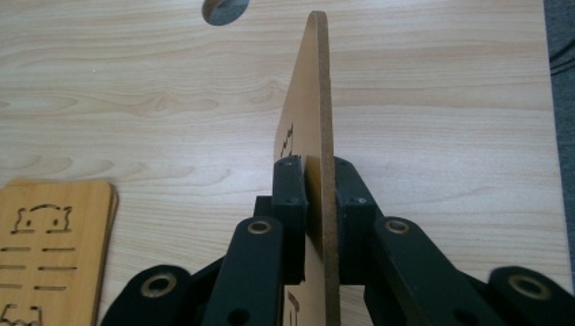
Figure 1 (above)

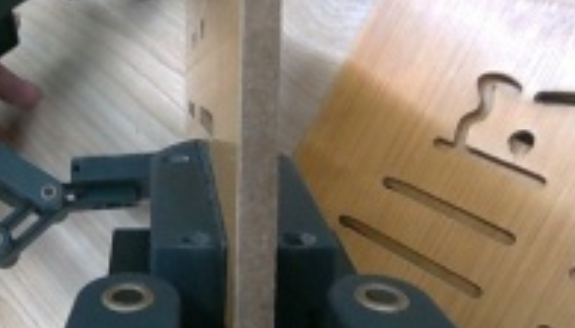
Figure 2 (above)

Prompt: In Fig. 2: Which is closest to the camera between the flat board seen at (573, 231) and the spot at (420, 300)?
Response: spot at (420, 300)

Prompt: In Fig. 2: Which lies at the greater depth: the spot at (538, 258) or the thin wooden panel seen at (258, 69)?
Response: spot at (538, 258)

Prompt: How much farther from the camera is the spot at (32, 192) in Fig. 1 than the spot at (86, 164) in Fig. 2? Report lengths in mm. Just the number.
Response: 70

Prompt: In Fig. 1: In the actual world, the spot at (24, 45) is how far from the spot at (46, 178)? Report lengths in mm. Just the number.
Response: 186

